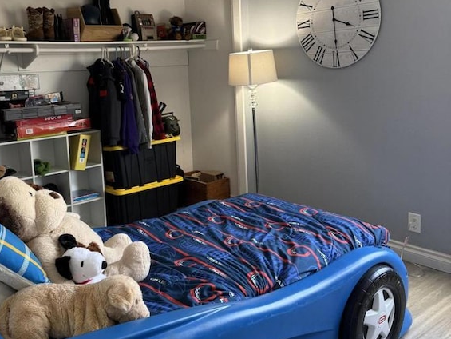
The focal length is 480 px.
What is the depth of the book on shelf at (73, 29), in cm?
395.8
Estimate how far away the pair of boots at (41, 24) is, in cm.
383.2
